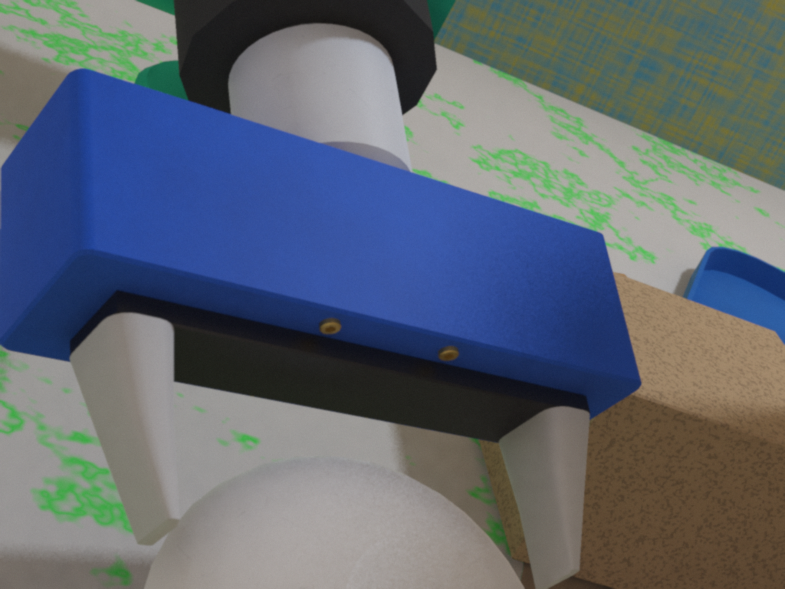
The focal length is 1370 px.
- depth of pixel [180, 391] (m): 0.483
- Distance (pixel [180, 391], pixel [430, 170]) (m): 0.347
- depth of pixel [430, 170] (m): 0.799
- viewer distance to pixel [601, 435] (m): 0.456
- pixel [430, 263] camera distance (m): 0.330
